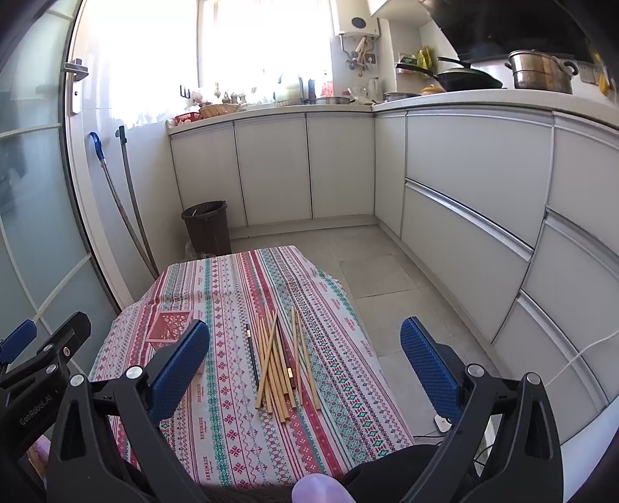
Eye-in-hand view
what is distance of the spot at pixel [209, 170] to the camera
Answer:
It's about 124.1 centimeters away.
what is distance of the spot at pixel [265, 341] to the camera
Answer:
It's about 43.5 centimeters away.
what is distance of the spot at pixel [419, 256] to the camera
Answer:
It's about 98.6 centimeters away.
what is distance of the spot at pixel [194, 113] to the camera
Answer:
It's about 114.7 centimeters away.
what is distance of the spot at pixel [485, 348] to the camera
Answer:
It's about 58.0 centimeters away.
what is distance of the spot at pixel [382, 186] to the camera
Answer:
It's about 126.9 centimeters away.
